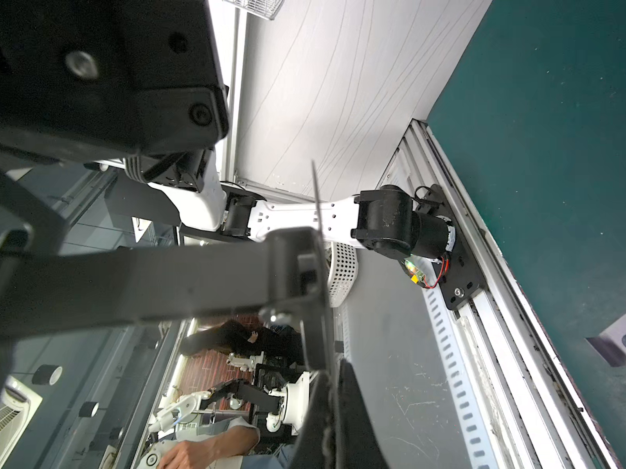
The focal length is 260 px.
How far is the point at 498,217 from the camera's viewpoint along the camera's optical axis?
31.2 cm

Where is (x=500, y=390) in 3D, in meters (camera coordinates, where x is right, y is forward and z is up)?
(0.201, 0.271, -0.156)

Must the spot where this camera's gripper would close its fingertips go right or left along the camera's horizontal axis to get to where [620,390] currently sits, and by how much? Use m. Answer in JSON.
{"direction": "right", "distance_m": 0.218}

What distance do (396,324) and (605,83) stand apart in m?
0.408

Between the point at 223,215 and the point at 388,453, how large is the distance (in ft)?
1.507

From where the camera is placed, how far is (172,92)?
84 mm

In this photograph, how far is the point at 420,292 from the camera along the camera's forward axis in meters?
0.435

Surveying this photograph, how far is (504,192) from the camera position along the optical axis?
30.7cm

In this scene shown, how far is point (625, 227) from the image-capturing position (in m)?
0.192

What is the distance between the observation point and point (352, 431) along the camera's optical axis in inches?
2.59

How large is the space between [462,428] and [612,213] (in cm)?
26.7

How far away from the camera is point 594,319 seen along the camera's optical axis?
204mm

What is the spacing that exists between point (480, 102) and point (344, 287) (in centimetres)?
50.8

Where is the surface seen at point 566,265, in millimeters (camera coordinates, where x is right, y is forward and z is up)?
(238, 230, -27)

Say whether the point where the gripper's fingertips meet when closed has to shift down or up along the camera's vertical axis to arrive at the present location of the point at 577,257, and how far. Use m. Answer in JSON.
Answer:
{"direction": "up", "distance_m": 0.029}

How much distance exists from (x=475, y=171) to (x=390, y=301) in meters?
0.276

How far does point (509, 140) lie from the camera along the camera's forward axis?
0.311m

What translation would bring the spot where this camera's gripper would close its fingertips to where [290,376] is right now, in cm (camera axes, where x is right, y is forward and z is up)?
(-8.6, 86.0, -42.1)

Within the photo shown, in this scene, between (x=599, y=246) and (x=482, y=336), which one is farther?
(x=482, y=336)

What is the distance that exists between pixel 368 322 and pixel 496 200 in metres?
0.377

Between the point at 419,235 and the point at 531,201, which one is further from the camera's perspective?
the point at 419,235

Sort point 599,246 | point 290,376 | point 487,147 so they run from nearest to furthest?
point 599,246 → point 487,147 → point 290,376

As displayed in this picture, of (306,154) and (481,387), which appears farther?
(306,154)

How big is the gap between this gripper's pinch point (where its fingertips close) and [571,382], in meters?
0.252

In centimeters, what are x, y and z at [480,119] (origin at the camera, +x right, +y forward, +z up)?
(24.6, 36.5, 15.7)

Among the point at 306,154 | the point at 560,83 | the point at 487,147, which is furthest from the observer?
the point at 306,154

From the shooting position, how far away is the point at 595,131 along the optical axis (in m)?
0.222
